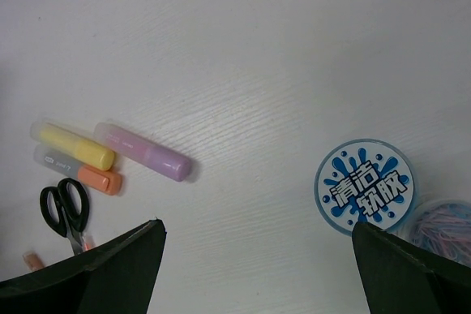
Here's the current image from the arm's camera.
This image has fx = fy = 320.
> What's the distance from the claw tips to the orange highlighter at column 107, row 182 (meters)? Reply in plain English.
The Euclidean distance from the gripper fingertips to the orange highlighter at column 107, row 182 is 0.236 meters.
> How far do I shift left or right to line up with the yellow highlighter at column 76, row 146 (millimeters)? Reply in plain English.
I need to move sideways to line up with the yellow highlighter at column 76, row 146, and the move is 193 millimeters to the left.
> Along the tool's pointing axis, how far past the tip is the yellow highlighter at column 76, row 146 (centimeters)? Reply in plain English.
The along-axis distance from the fingertips to the yellow highlighter at column 76, row 146 works out to 16.8 centimeters.
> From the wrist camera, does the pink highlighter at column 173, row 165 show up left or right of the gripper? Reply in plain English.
Relative to the gripper, the pink highlighter at column 173, row 165 is on the left.
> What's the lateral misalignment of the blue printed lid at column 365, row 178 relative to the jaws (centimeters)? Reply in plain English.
Measured sideways from the fingers, the position of the blue printed lid at column 365, row 178 is 6.8 centimeters to the right.
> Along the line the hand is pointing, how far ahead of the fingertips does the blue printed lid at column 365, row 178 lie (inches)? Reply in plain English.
Along the tool axis, the blue printed lid at column 365, row 178 sits beyond the tool tip by 2.1 inches.
